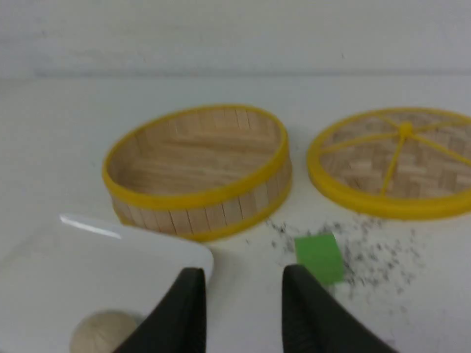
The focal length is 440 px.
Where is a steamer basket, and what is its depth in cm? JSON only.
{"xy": [198, 172], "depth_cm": 54.5}
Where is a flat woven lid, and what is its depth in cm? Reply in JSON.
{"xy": [410, 162], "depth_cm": 47.7}
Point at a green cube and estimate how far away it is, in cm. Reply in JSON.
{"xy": [319, 258], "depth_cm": 38.1}
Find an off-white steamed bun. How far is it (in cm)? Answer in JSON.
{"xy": [101, 330], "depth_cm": 34.2}
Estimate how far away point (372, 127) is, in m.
0.54
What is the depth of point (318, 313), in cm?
8.9
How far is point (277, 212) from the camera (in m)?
0.49
